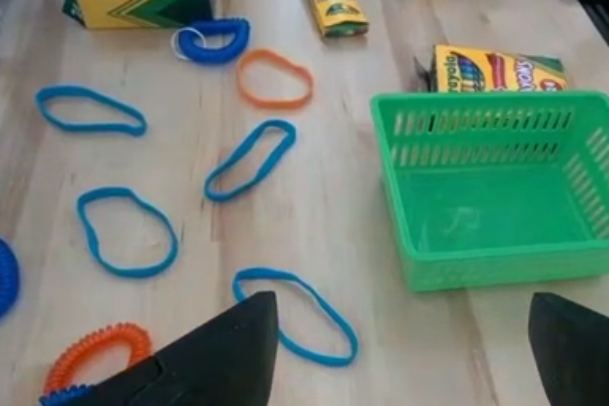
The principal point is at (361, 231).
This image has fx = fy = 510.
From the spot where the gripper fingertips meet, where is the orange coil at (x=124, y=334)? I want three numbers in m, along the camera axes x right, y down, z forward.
[-0.129, 0.033, 0.145]
